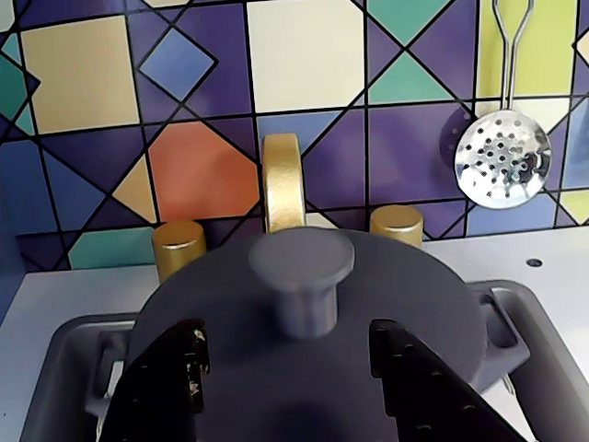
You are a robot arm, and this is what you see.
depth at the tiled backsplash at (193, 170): 31.4 centimetres.
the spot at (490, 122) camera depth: 30.1 centimetres.
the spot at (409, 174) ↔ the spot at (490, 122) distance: 5.1 centimetres.
